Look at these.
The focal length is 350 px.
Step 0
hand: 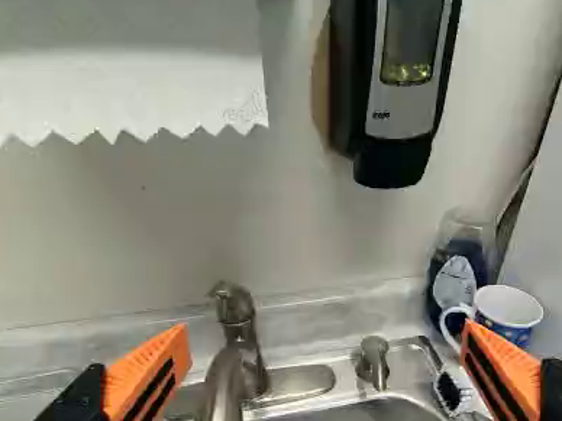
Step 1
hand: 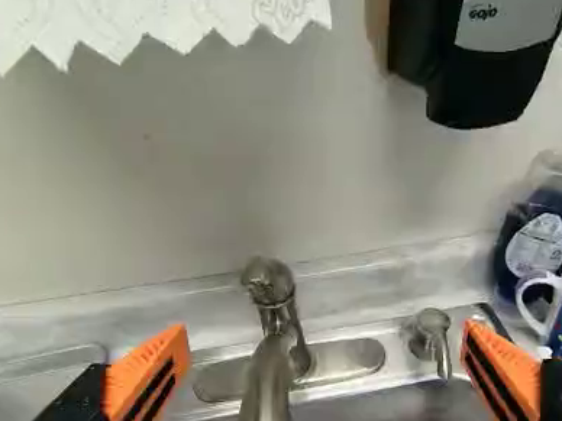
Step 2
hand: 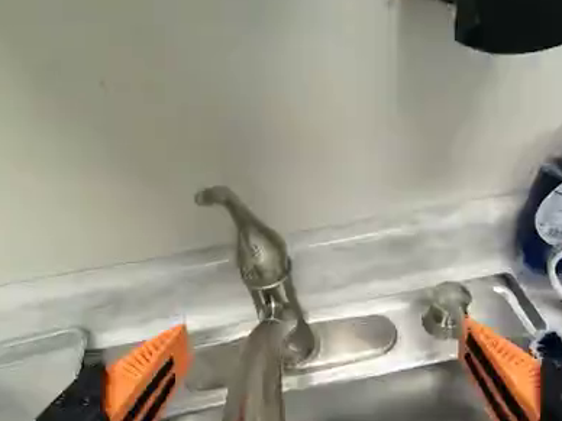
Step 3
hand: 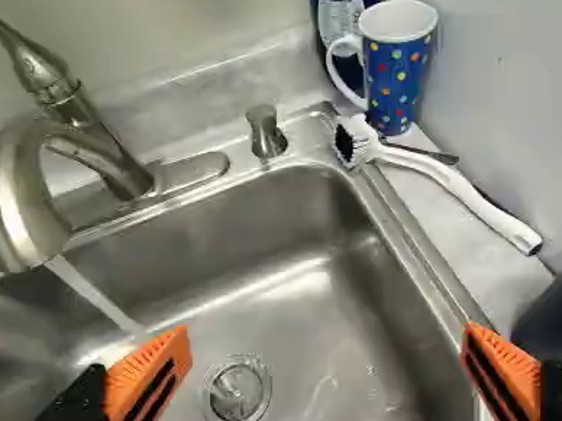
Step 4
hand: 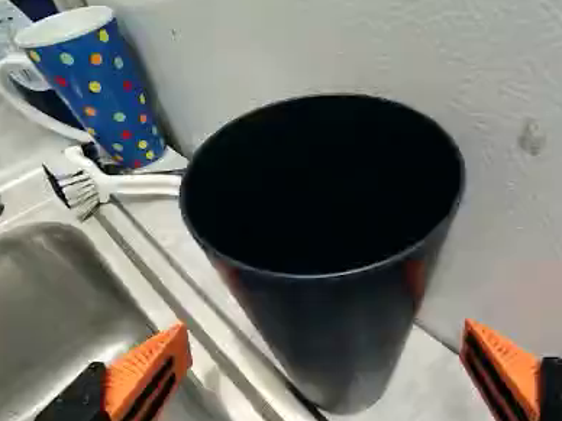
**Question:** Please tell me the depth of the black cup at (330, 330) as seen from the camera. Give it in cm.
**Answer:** Around 10.1 cm.

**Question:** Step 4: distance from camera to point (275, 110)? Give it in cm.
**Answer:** Approximately 14.1 cm.

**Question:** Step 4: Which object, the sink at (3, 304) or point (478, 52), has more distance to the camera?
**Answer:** The sink at (3, 304).

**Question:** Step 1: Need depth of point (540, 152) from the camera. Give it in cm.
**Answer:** Approximately 37.6 cm.

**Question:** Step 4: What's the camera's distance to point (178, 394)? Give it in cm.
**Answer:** It's 42.2 cm away.

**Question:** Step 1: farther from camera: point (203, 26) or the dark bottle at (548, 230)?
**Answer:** The dark bottle at (548, 230) is the farther one.

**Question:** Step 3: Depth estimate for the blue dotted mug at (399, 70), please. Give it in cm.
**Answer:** Looks like 41.2 cm.

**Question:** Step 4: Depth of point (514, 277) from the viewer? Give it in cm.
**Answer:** Close to 14.8 cm.

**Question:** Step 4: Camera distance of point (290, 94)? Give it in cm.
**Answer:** Roughly 21.8 cm.

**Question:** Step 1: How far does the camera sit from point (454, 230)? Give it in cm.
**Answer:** Close to 47.9 cm.

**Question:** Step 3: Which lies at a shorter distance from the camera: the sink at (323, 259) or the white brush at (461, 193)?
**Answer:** the white brush

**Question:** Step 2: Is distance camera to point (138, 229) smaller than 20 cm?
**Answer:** no

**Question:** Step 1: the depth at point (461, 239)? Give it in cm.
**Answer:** Around 48.3 cm.

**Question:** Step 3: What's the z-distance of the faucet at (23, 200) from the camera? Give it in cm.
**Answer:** About 25.3 cm.

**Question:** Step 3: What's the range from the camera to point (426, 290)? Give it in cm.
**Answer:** It's 35.4 cm away.

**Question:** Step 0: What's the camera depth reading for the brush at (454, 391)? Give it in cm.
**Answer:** It's about 42.9 cm away.

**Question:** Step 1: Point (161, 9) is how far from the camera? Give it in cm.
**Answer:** 14.1 cm from the camera.

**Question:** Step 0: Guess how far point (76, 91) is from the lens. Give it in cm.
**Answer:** I'd say 24.0 cm.

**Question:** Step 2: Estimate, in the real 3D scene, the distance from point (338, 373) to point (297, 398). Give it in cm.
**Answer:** Close to 5.8 cm.

